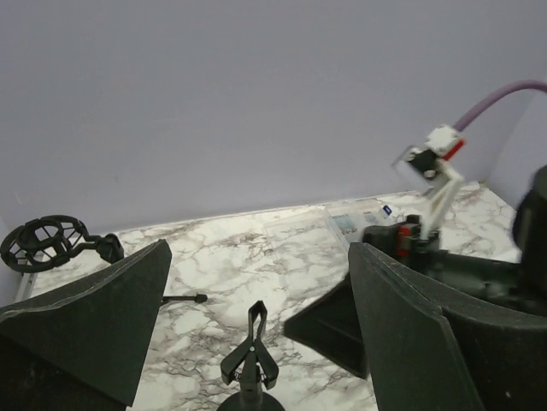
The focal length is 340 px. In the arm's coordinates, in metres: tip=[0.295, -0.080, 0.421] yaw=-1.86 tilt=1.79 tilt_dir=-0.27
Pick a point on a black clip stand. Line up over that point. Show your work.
Black clip stand: at (255, 398)
Where the gripper would land: below the picture
Error right in the picture ≈ 0.003 m
Error up in the picture ≈ 0.048 m
Picture right, in the arm's axes = (cos(yaw), sin(yaw)) = (cos(-1.86), sin(-1.86)) = (-0.285, -0.958)
Picture up, in the arm's axes = (-sin(yaw), cos(yaw)) = (0.958, -0.285)
Move = error right × picture right + error up × picture up = 0.003 × (-0.285, -0.958) + 0.048 × (0.958, -0.285) = (0.045, -0.017) m
Target = tip + move = (0.295, -0.080) + (0.045, -0.017) = (0.340, -0.097) m
Distance to move = √(0.045² + (-0.017)²) = 0.048 m
Lined up to begin with (within 0.02 m)? 0.048 ≥ 0.02, so no
